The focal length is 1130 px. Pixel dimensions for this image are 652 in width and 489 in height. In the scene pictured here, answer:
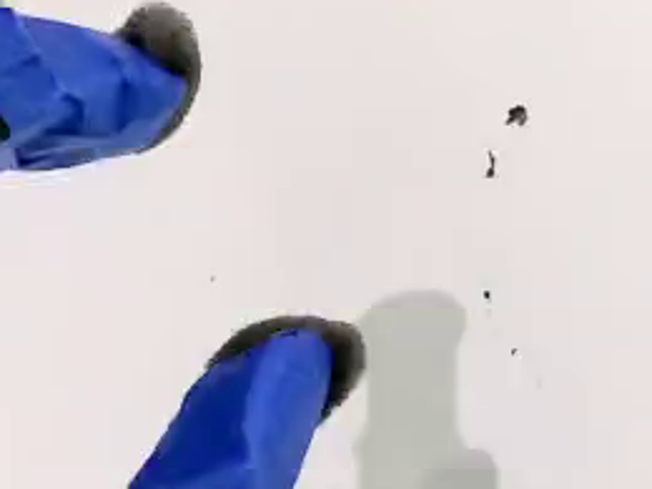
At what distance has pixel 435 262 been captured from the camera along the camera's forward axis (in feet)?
0.570

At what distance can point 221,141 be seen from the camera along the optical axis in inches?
8.81

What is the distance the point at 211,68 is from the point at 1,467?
9.3 centimetres

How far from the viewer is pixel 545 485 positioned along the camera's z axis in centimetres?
14.7

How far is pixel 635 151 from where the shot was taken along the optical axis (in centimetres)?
15.4

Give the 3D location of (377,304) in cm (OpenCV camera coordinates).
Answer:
(0.8, 1.0, 18.0)

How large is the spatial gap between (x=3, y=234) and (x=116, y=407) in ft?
0.236

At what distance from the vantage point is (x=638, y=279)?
0.483 feet

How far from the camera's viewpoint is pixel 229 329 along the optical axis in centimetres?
20.3

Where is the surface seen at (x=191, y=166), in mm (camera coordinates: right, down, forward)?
(-27, -16, 228)

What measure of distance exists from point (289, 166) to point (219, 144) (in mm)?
23

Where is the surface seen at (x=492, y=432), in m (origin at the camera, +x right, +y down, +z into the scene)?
(0.023, 0.026, 0.156)

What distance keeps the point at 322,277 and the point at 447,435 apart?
0.041 metres

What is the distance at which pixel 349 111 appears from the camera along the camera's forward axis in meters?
0.200

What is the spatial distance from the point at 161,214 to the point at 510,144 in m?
0.085

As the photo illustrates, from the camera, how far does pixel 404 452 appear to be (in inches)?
6.53

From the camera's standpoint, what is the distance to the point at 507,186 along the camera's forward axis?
0.552ft
